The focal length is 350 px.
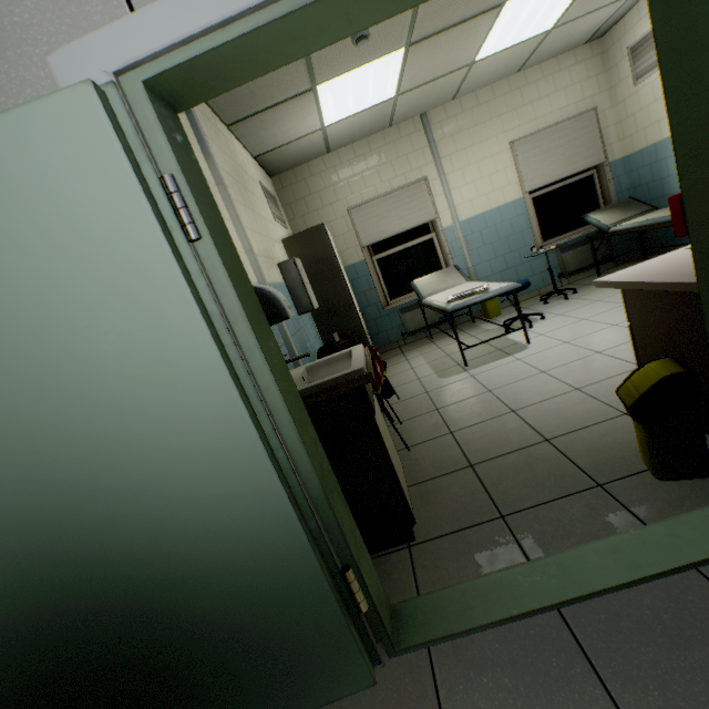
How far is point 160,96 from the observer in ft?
3.39

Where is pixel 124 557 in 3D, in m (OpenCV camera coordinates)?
(-0.71, 0.63, 1.10)

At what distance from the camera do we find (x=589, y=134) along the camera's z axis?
5438mm

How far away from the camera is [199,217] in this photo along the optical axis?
1.02 meters

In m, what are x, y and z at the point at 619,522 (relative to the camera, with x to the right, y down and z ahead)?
(1.15, 0.73, 1.54)

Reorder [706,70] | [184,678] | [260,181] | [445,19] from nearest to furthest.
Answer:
[706,70]
[184,678]
[445,19]
[260,181]

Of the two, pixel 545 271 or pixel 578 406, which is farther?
pixel 545 271

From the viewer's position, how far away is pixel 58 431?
3.31 feet

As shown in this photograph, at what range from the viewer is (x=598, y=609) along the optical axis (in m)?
1.25

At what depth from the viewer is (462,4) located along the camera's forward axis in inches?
127

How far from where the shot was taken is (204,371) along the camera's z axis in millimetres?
1014

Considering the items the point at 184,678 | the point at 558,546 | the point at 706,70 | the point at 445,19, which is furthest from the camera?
the point at 445,19

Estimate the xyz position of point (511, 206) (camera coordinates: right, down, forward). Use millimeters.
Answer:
(2522, -2379, 5703)

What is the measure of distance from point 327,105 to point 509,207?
10.8ft

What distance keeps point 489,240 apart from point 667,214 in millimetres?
2207

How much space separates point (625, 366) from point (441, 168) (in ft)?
13.6

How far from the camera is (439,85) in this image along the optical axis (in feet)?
15.3

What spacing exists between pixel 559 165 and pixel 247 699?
696cm

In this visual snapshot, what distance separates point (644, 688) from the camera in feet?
3.35

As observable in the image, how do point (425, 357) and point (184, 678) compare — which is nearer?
point (184, 678)

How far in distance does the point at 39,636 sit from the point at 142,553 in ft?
1.44

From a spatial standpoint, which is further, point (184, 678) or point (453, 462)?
point (453, 462)

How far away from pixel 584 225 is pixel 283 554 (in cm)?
682
